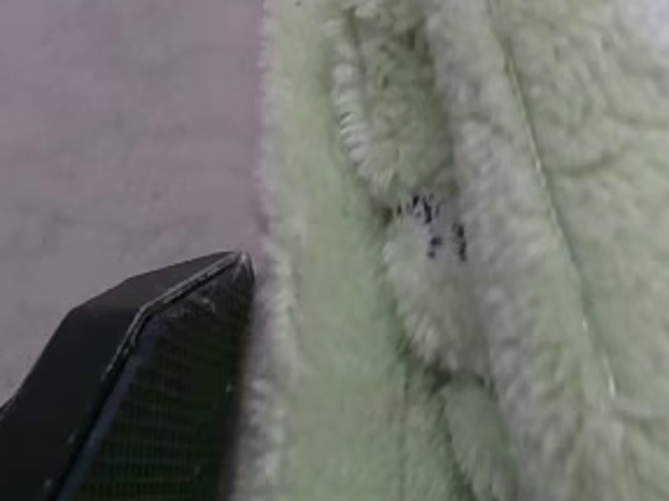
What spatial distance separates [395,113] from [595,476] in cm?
4.1

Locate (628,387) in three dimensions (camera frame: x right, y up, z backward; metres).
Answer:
(0.020, -0.009, -0.061)

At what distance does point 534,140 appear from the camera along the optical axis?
6.7cm

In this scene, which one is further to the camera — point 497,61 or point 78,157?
point 78,157

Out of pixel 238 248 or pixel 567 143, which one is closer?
pixel 567 143

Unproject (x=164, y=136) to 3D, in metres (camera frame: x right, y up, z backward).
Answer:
(-0.018, 0.012, -0.103)

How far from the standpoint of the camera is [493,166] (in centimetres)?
6.8

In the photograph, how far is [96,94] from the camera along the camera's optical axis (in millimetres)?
104

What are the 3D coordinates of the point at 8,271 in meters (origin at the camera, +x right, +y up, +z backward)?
(-0.032, -0.002, -0.098)

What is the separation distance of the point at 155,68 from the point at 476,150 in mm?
48

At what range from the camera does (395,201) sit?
3.42 inches

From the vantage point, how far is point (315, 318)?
3.41 inches

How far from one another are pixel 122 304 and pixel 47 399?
0.040 feet

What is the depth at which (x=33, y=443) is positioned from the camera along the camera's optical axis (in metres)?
0.068

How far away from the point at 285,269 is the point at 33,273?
0.089 ft

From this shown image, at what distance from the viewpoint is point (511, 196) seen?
67 mm

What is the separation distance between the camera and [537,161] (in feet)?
0.218

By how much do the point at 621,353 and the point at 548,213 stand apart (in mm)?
11

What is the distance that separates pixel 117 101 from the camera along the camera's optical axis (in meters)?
0.104
